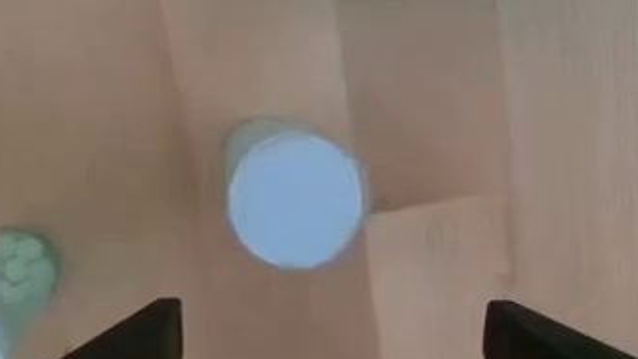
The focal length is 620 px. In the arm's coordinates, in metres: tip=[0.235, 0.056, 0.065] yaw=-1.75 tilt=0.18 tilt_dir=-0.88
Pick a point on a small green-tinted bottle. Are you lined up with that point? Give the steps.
Small green-tinted bottle: pixel (295, 195)
Spot straight below the gripper: (282, 228)
Gap right in the picture ≈ -0.006 m (measured parallel to the ground, though from here the point appears right of the landing spot)
Gap up in the picture ≈ 0.022 m
Picture right, in the arm's axes = (cos(yaw), sin(yaw)) = (cos(-1.75), sin(-1.75)) = (-0.178, -0.984)
Picture up, in the arm's axes = (-sin(yaw), cos(yaw)) = (0.984, -0.178)
Move = gap right · picture right + gap up · picture up = -0.006 · (-0.178, -0.984) + 0.022 · (0.984, -0.178) = (0.023, 0.002) m
Target = tip + move = (0.235, 0.056) + (0.023, 0.002) = (0.258, 0.058) m
Distance to move = √(0.023² + 0.002²) = 0.023 m
Lined up (within 0.02 m)? 0.023 ≥ 0.02, so no
